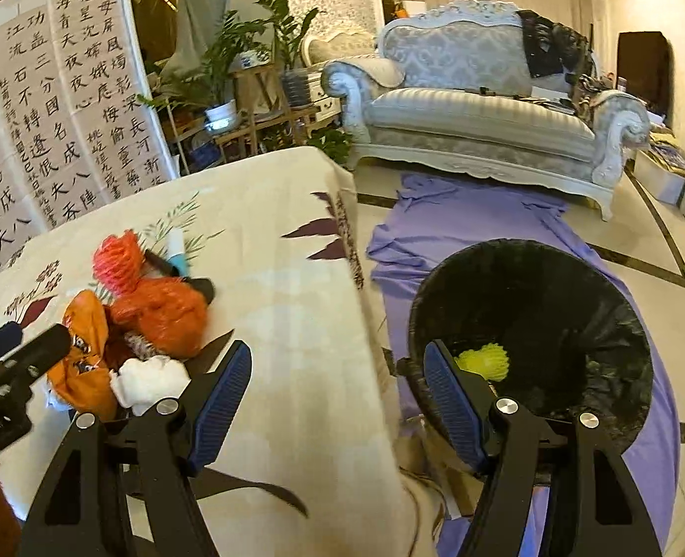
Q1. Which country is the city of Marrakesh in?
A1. Marrakesh is in Morocco.

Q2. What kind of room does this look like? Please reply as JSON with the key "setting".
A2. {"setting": "living room"}

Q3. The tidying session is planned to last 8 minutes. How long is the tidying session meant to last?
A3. The tidying session is meant to last 8 minutes.

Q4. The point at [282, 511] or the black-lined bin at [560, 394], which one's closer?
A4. the point at [282, 511]

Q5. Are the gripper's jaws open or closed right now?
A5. They are open

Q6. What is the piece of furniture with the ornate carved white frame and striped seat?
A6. A sofa

